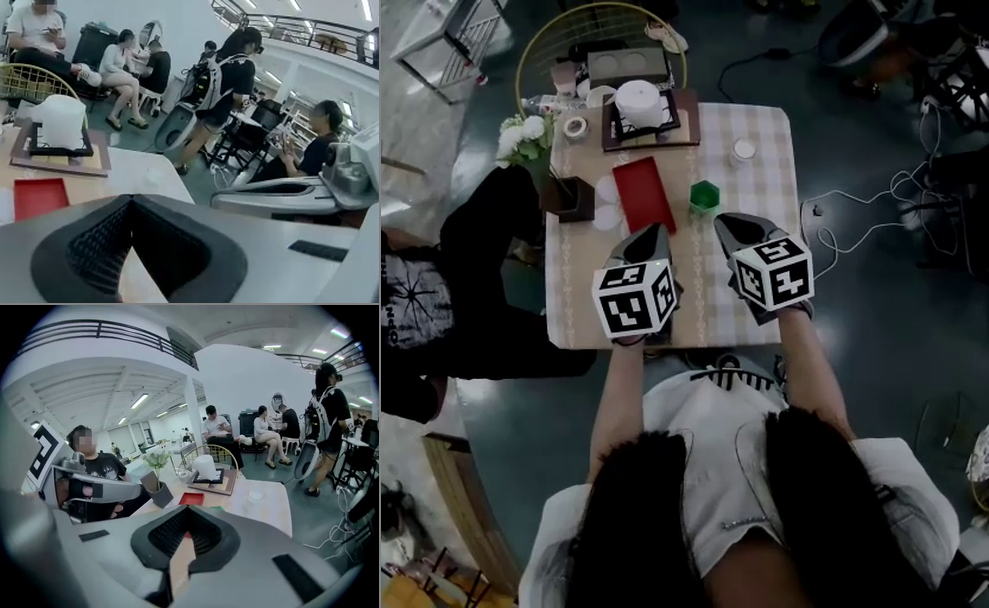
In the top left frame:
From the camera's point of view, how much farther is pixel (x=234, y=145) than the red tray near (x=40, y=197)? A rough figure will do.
237 centimeters
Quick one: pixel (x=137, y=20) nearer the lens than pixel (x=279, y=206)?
no
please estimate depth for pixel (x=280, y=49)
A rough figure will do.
458 centimeters
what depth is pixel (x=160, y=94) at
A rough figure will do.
264 centimeters
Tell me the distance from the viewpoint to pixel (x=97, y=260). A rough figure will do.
7 centimeters
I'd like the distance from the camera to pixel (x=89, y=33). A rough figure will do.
170 centimeters
